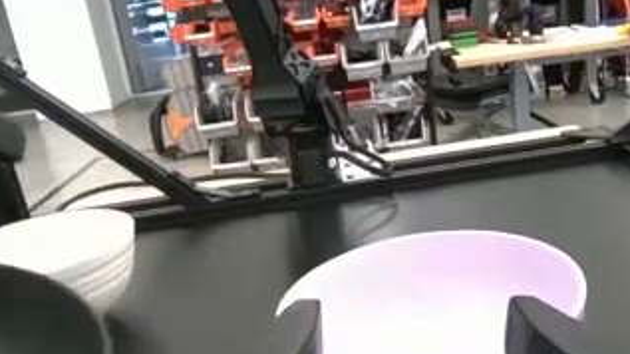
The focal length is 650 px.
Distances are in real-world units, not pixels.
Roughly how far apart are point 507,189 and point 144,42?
502.2 cm

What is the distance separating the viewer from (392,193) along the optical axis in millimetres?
756

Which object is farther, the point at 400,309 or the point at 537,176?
the point at 537,176

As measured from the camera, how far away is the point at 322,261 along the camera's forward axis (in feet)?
1.99

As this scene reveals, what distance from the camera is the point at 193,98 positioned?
2480mm

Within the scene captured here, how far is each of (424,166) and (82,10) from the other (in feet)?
16.27

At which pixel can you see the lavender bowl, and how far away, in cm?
(438, 341), 35.0 cm

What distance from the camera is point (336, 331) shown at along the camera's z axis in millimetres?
346

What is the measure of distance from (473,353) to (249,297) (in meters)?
0.27

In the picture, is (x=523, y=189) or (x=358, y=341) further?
(x=523, y=189)

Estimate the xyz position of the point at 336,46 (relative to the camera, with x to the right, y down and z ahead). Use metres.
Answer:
(0.086, -0.480, 2.420)

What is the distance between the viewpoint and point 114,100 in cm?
540.0

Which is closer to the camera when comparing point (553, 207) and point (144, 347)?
point (144, 347)

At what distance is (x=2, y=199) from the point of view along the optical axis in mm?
759

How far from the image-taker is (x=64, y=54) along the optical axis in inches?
208.33

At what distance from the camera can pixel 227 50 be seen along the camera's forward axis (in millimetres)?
2316

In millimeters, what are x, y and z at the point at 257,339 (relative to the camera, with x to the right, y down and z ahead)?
(-43, 124, 488)

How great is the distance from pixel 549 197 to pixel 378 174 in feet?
0.72
